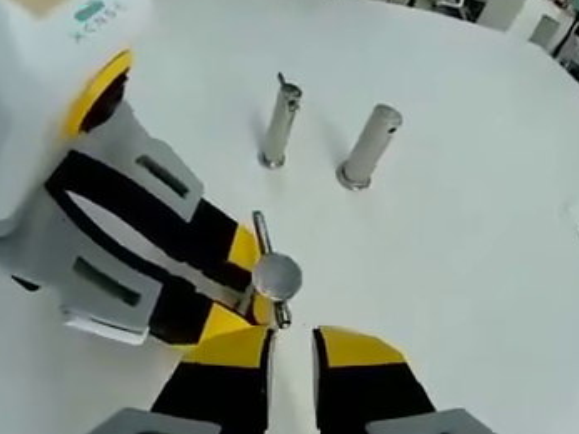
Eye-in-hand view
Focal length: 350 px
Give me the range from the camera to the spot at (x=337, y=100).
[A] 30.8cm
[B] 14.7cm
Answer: A
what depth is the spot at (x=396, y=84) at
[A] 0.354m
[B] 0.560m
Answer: A
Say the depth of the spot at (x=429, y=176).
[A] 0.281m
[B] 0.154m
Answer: A
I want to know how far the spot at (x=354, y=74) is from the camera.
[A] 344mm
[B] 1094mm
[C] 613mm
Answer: A
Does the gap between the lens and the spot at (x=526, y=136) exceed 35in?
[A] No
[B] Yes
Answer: A
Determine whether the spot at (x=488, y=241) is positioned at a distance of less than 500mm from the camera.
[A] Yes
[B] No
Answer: A
